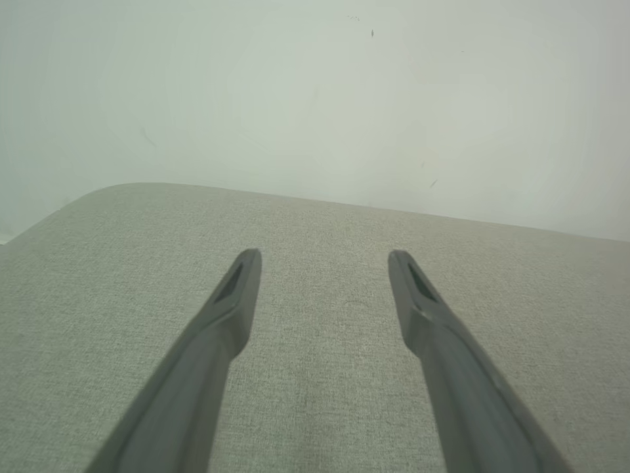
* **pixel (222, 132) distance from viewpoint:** 0.63 m
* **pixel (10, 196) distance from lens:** 0.70 m
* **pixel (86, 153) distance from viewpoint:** 0.65 m
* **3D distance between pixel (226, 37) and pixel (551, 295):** 0.62 m
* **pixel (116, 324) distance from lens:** 0.24 m
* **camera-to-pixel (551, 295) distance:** 0.33 m
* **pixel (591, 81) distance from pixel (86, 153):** 1.00 m
